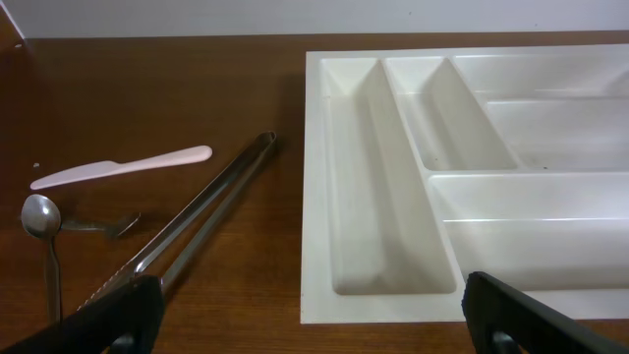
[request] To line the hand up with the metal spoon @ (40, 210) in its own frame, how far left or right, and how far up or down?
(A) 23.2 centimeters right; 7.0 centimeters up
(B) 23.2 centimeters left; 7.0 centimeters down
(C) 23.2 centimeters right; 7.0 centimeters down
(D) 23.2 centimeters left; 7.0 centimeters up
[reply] (B)
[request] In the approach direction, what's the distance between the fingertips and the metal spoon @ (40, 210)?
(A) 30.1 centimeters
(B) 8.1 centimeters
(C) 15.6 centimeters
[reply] (C)
